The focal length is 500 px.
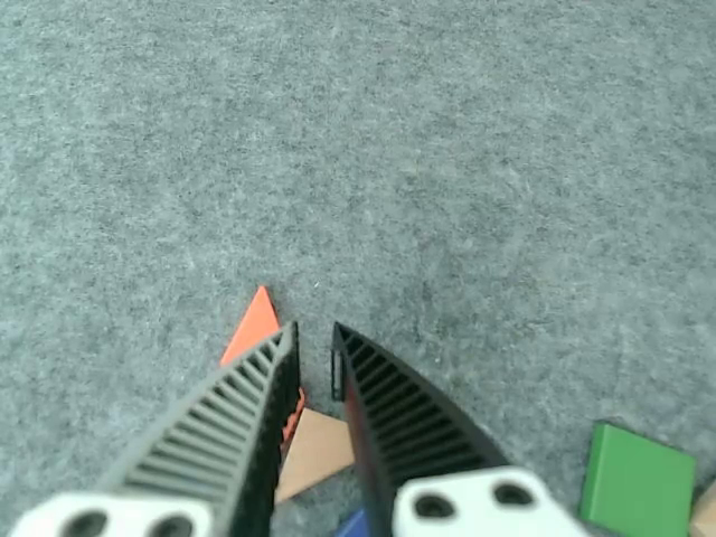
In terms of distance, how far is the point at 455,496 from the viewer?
0.072 meters

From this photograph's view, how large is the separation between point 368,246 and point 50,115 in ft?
0.509

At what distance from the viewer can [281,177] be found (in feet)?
0.746

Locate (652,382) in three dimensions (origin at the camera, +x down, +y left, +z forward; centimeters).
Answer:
(4.6, -12.0, 20.5)

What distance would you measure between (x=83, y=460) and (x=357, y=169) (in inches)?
6.22

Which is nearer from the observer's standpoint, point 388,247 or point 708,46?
point 388,247

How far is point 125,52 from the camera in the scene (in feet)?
0.806

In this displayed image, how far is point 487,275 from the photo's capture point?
0.713ft

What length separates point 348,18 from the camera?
26.9cm

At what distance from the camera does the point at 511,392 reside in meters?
0.198

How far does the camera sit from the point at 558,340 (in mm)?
209

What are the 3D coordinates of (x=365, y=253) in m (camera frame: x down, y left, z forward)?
(-0.007, -0.004, 0.217)

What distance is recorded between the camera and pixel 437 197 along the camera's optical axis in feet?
0.757

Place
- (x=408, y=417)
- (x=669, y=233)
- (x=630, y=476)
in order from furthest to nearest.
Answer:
(x=669, y=233) → (x=630, y=476) → (x=408, y=417)

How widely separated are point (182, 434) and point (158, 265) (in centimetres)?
13.3

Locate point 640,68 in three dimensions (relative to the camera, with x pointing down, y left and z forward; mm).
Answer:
(-109, -154, 274)

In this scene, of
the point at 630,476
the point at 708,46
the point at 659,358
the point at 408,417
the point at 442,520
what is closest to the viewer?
the point at 442,520

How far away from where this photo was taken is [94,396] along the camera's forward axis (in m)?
0.184

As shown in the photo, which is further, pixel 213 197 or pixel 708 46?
pixel 708 46

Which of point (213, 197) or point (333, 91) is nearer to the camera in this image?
point (213, 197)

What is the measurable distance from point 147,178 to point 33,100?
6.8cm

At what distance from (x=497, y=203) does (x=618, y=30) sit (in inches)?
5.60

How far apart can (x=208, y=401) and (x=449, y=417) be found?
0.046 meters
